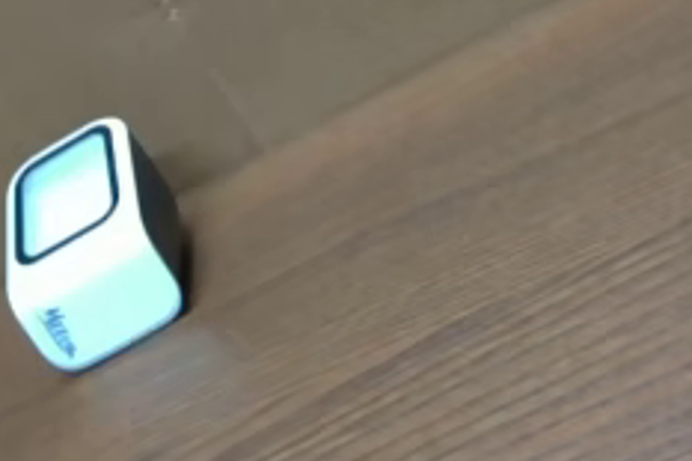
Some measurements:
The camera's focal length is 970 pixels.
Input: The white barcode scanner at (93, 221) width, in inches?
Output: 4.2 in.
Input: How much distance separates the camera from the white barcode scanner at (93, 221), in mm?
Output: 542 mm.
